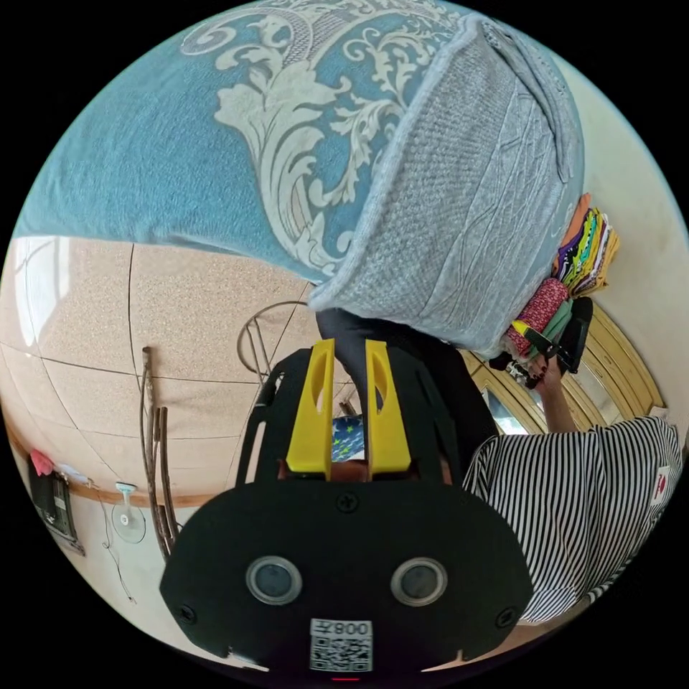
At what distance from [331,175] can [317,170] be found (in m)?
0.01

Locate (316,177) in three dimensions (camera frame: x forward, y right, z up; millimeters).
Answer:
(142, -27, 158)

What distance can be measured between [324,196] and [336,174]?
25mm

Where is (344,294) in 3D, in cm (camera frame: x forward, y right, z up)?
(25.0, -0.2, 7.2)

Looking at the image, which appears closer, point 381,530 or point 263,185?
point 381,530

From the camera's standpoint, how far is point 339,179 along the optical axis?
15.1 centimetres

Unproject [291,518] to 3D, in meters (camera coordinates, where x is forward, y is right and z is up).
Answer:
(0.043, -0.015, -0.046)

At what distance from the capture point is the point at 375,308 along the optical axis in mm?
302

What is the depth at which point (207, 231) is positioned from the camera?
0.441 ft

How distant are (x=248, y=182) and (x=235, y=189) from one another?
1.2cm

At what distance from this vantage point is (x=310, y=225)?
17.1 centimetres

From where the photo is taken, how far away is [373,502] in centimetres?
4.8

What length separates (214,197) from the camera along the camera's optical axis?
112 mm

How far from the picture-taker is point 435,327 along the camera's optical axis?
0.42 m

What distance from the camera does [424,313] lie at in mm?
358

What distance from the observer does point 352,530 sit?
4.1cm

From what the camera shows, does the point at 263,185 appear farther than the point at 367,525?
Yes

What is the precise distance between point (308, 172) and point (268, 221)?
0.192 feet

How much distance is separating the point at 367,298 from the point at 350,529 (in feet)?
0.86

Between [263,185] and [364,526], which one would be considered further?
[263,185]
